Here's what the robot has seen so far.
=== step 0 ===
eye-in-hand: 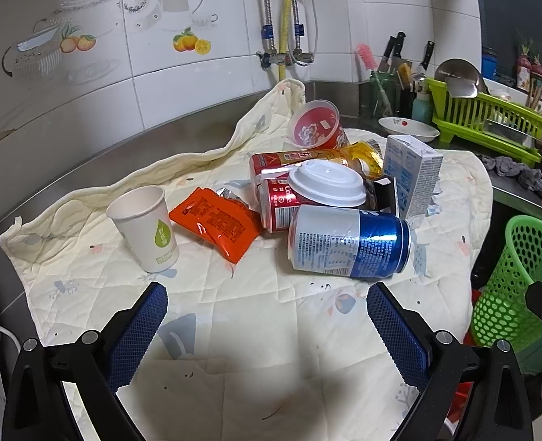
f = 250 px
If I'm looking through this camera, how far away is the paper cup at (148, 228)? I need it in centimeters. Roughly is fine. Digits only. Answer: 23
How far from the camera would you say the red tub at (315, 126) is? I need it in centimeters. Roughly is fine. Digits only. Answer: 39
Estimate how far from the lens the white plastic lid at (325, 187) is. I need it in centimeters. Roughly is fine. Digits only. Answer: 24
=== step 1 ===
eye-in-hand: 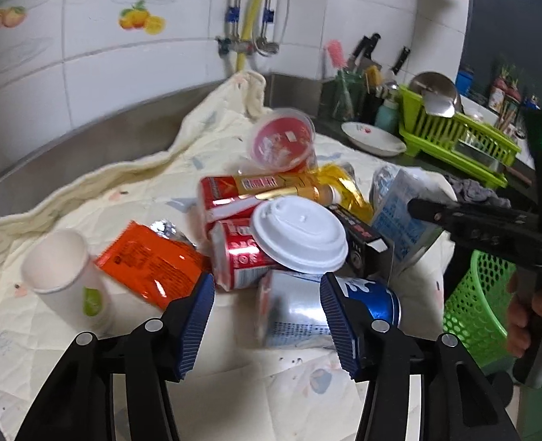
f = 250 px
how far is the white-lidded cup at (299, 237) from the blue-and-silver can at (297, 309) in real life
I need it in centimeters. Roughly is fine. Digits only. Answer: 6
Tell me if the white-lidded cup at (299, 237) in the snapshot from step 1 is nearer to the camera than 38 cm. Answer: yes
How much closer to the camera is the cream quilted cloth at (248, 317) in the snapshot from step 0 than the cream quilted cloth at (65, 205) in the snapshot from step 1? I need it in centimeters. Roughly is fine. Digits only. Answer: 3
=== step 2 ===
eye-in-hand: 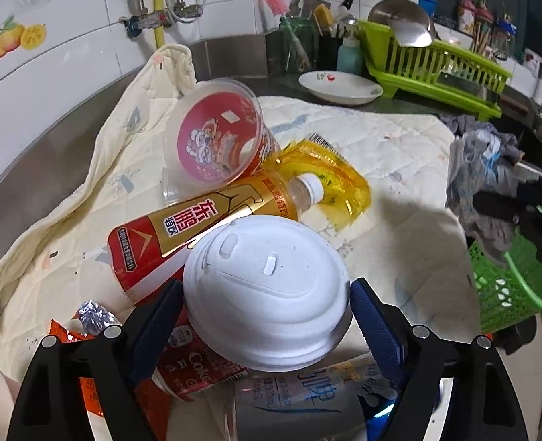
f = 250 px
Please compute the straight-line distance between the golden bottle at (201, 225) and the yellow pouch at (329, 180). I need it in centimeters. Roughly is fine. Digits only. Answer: 12
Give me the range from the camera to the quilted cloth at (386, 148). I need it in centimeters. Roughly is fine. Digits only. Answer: 32
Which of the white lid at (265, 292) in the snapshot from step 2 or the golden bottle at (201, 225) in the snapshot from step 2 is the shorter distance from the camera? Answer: white lid
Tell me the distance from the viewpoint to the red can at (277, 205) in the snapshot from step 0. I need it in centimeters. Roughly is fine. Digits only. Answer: 26
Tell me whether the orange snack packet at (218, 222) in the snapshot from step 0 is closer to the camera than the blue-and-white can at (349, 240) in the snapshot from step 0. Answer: no
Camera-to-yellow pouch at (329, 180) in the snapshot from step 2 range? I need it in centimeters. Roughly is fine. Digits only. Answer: 22
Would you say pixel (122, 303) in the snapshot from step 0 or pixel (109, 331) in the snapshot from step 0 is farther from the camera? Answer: pixel (122, 303) in the snapshot from step 0
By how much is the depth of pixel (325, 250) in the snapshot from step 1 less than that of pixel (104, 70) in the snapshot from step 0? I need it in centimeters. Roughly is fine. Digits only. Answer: 8
